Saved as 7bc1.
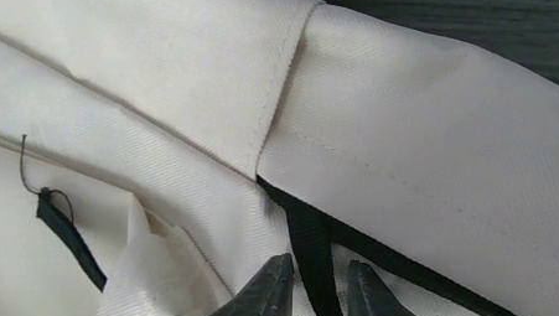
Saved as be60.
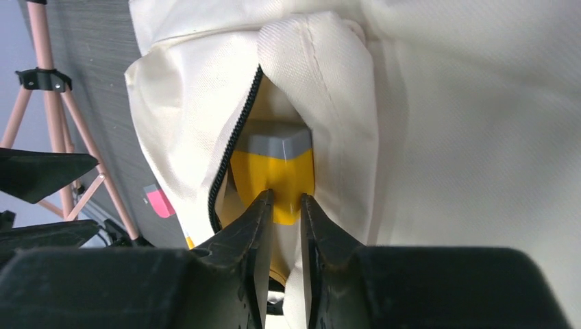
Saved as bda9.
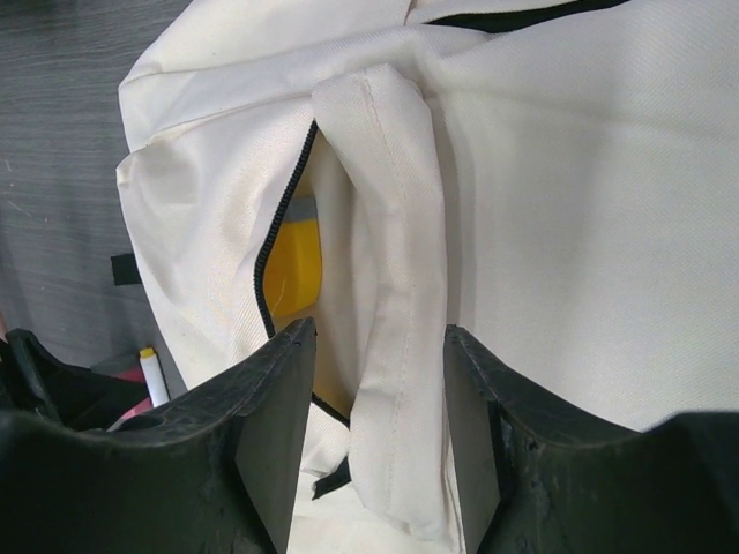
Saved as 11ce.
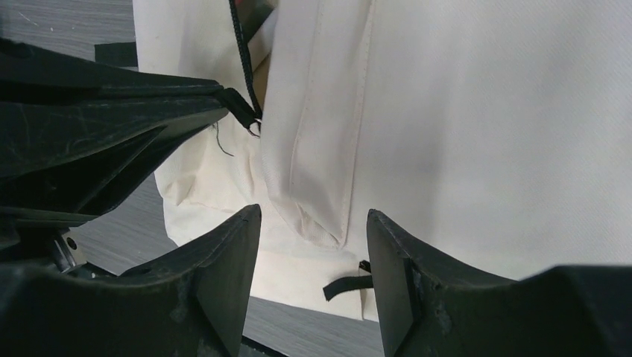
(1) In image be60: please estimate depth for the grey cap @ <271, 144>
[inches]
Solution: The depth is 5.1 inches.
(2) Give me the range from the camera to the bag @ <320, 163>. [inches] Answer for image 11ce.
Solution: Somewhere near 7.1 inches.
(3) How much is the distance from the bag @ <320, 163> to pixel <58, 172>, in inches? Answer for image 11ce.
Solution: Straight line: 4.6 inches.
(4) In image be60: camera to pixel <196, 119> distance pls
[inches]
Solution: Roughly 6.3 inches from the viewpoint.
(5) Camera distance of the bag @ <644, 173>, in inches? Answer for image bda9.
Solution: Around 5.9 inches.
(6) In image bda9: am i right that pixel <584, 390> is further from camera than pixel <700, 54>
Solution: yes
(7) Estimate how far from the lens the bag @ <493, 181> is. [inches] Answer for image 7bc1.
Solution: Somewhere near 4.7 inches.
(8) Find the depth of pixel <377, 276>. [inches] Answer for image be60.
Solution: 1.3 inches from the camera.
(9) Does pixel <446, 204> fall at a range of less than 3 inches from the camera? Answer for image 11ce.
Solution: no
